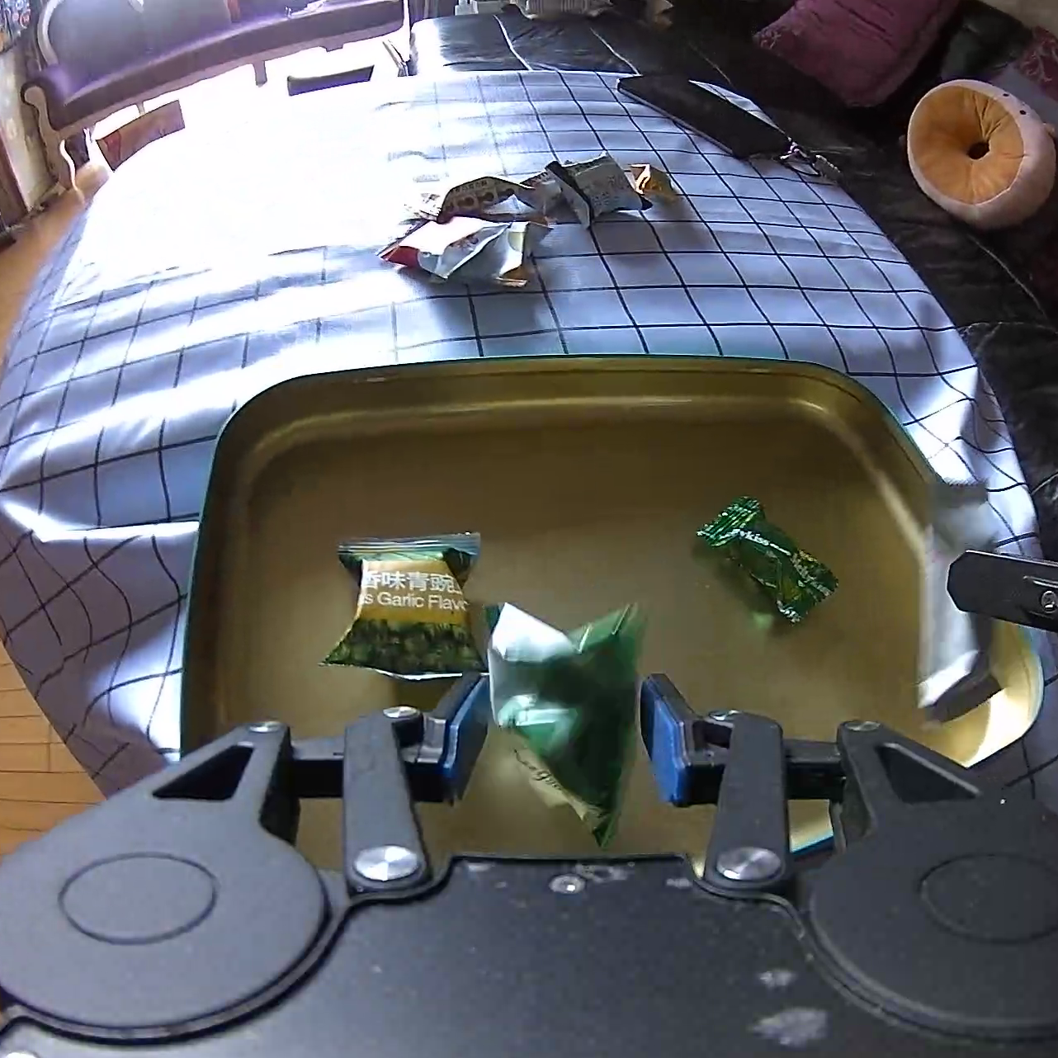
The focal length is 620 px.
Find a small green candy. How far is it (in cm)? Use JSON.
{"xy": [770, 568], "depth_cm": 24.3}
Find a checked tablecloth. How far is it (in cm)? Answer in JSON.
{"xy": [224, 266], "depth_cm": 31.7}
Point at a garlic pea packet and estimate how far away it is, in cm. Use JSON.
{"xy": [406, 610], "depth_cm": 19.1}
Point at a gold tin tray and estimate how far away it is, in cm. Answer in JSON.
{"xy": [555, 365], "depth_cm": 26.5}
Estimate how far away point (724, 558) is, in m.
0.249
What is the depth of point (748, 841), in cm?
6.3
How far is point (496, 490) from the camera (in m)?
0.253
